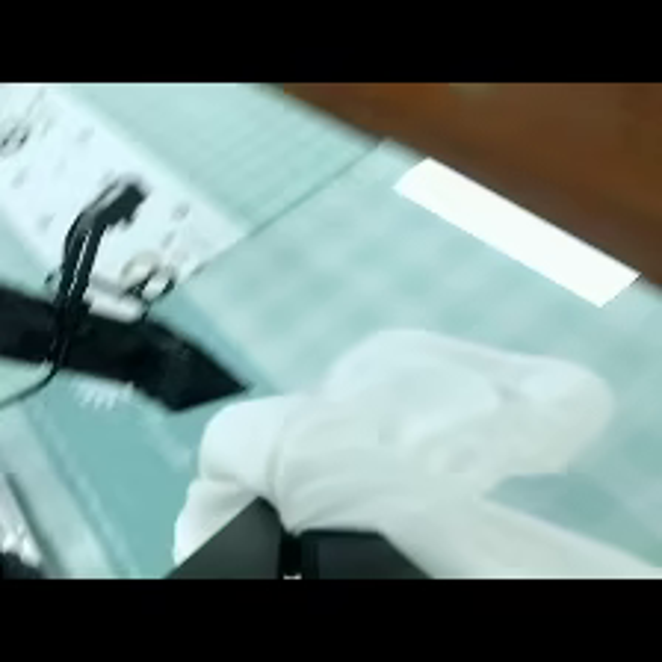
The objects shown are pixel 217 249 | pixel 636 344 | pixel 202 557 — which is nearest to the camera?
pixel 202 557

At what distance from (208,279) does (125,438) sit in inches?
9.64

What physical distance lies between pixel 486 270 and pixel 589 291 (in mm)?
112

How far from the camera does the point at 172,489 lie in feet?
2.341

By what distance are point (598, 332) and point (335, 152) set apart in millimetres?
456

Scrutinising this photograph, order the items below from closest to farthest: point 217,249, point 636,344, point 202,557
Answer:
point 202,557
point 636,344
point 217,249

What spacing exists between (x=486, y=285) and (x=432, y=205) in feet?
0.483

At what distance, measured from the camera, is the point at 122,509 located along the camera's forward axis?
0.719m

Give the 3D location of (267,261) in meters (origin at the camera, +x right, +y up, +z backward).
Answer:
(-0.026, 0.138, -0.881)

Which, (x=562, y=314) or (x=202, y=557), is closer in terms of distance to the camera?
(x=202, y=557)

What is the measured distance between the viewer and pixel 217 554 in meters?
0.141

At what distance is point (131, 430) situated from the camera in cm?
78.8

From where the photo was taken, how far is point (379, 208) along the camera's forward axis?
87.5cm

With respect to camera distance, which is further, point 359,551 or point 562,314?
point 562,314

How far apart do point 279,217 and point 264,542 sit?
81.0cm

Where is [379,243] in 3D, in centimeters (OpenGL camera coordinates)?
(11.5, 15.4, -84.3)

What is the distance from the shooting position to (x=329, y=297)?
32.15 inches

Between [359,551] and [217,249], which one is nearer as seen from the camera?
[359,551]

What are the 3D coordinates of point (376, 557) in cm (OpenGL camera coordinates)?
(1.8, -3.9, -14.0)

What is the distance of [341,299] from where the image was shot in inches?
31.85

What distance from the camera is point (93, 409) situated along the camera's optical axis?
822 millimetres

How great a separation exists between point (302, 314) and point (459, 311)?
0.604ft

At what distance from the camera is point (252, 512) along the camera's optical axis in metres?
0.165
